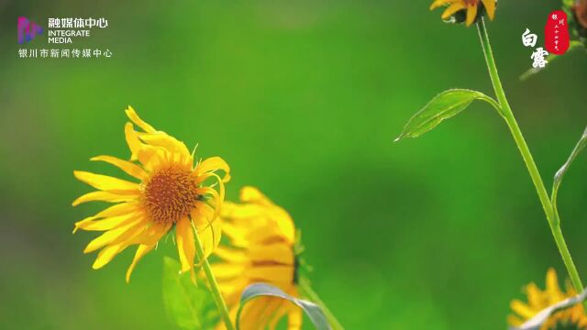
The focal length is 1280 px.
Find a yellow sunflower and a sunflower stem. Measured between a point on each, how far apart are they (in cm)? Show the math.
Yellow sunflower: pixel (154, 198), depth ≈ 71.1 cm
Sunflower stem: pixel (528, 159), depth ≈ 69.6 cm
Offset across the image ≈ 20.6 cm
Depth offset = 71.1 − 69.6 = 1.5 cm
Straight-line distance = √(offset across the image² + depth offset²) = √(20.6² + 1.5²) = 20.7 cm
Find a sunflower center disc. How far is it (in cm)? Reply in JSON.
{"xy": [171, 194], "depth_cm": 70.5}
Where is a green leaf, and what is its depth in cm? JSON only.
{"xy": [442, 111], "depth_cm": 72.1}
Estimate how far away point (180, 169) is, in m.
0.715
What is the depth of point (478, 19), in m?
0.715
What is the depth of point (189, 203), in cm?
72.3
